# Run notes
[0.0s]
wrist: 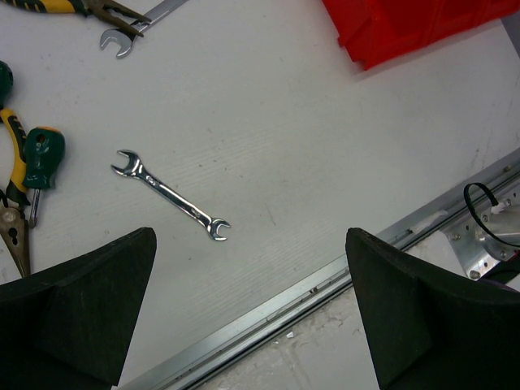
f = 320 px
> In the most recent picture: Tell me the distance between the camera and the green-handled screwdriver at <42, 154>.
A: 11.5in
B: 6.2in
A: 11.5in
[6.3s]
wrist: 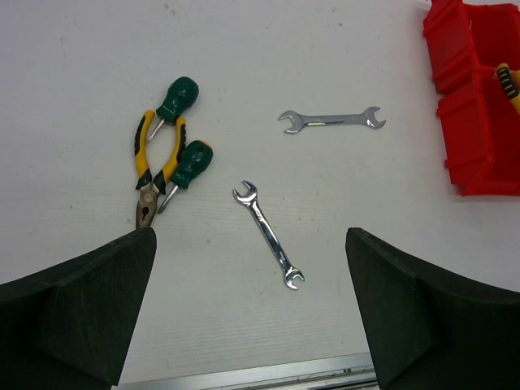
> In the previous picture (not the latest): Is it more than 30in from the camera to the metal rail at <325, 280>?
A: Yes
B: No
B: No
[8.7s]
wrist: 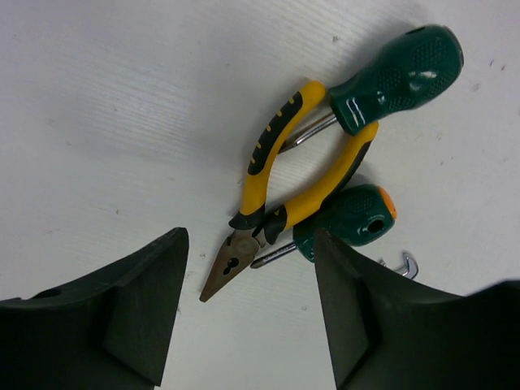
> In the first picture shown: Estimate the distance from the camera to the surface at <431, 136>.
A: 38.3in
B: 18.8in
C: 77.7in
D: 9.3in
B: 18.8in
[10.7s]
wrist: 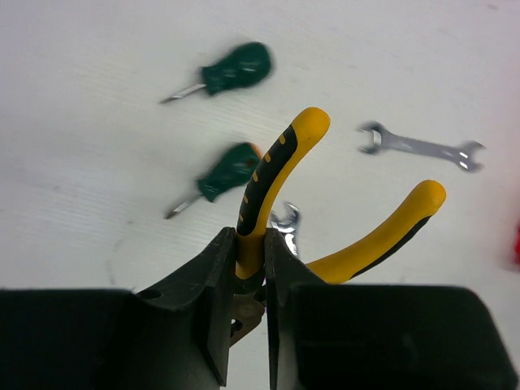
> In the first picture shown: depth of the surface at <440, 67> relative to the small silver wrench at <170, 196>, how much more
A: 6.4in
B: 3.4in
A: 6.4in
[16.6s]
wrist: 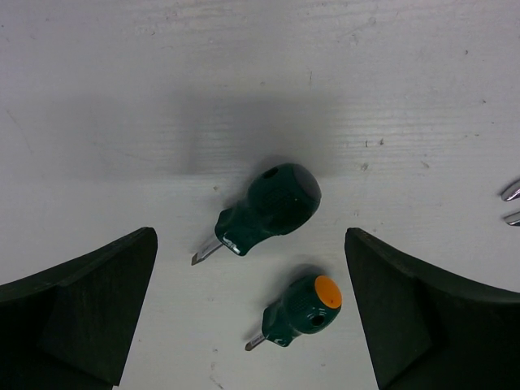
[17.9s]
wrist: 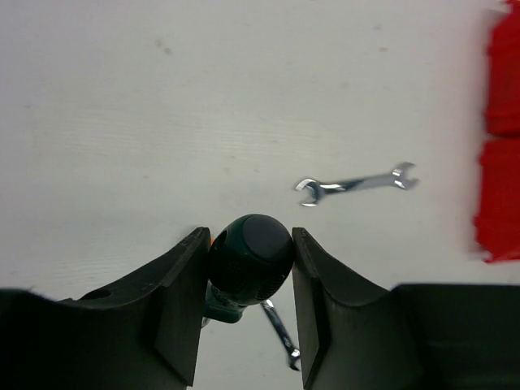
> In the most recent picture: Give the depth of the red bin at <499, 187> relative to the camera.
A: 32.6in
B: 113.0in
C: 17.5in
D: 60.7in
C: 17.5in
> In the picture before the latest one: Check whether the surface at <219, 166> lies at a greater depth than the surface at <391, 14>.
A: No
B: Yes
B: Yes
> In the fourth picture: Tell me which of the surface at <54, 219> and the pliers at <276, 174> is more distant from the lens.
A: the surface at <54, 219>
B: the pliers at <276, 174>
A: the surface at <54, 219>
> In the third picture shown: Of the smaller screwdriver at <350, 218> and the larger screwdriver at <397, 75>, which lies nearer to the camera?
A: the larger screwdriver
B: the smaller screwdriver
A: the larger screwdriver
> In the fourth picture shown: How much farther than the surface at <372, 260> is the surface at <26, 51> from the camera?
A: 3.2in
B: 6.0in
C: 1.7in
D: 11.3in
A: 3.2in
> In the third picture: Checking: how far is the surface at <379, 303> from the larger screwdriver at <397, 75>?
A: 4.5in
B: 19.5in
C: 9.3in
A: 4.5in
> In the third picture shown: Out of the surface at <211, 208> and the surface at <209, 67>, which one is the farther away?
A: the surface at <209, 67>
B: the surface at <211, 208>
B: the surface at <211, 208>
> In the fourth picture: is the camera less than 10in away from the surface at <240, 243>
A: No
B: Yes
B: Yes
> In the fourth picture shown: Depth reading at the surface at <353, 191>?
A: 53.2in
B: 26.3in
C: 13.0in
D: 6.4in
C: 13.0in
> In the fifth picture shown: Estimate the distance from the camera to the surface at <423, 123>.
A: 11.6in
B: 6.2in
B: 6.2in
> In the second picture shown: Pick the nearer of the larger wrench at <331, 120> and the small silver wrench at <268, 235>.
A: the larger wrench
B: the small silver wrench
B: the small silver wrench
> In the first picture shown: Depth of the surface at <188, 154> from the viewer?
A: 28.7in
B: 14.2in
B: 14.2in
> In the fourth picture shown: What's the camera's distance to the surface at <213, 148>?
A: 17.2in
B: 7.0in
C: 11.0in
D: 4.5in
C: 11.0in
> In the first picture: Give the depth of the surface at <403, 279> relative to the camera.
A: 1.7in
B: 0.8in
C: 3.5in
C: 3.5in
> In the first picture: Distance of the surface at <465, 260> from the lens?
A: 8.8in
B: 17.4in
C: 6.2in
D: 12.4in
B: 17.4in
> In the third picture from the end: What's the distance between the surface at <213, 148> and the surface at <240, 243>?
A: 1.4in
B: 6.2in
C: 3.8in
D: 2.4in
B: 6.2in
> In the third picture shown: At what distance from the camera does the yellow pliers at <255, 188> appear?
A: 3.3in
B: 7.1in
B: 7.1in
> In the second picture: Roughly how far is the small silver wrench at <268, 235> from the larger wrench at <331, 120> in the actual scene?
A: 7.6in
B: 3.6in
A: 7.6in
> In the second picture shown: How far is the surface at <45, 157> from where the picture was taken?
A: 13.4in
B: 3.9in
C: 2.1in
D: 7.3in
A: 13.4in
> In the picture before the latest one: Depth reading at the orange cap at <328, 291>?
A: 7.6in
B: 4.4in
A: 7.6in
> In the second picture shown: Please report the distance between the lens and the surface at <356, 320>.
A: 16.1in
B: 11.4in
A: 16.1in
